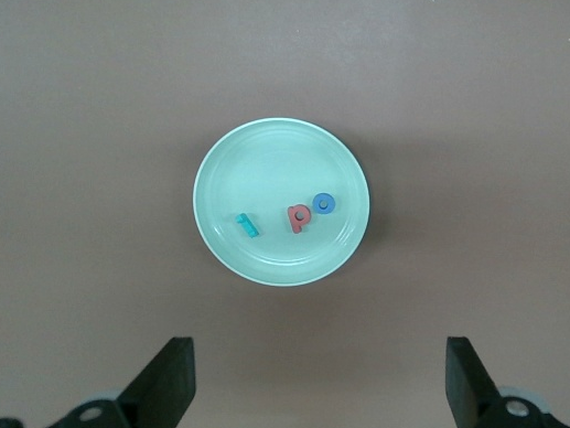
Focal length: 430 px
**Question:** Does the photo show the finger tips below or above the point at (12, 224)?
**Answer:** below

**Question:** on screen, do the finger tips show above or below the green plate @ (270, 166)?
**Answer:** below

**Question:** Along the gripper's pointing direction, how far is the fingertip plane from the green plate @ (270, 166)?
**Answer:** 33.5cm

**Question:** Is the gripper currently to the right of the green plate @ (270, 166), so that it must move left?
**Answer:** yes

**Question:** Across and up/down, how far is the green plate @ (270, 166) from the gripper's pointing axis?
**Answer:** 8.0cm to the left, 5.4cm up

